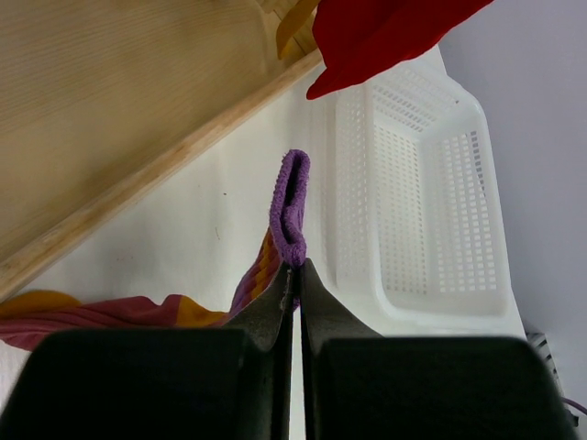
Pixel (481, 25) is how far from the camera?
about 751 millimeters
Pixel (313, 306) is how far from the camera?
about 96 millimeters
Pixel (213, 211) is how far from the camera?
about 376 millimeters
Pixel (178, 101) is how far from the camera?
about 377 millimeters
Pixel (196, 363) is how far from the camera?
about 33 millimeters
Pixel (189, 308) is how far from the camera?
about 308 millimeters
